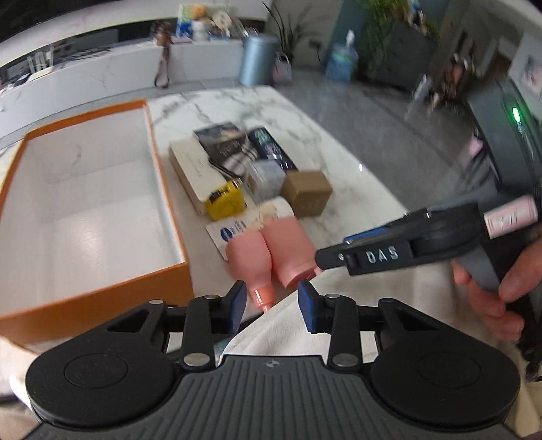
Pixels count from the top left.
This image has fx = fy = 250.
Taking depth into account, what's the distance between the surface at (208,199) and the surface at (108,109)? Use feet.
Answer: approx. 0.7 ft
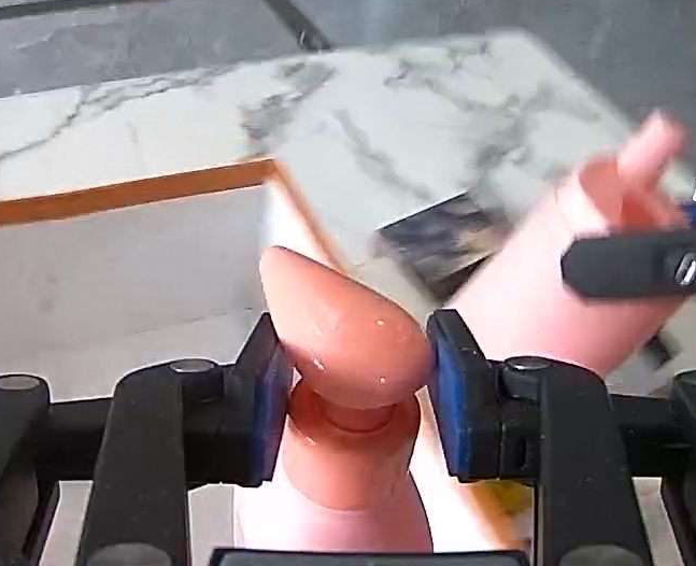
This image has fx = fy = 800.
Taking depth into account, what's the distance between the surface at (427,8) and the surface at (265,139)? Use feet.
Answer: approx. 3.8 ft
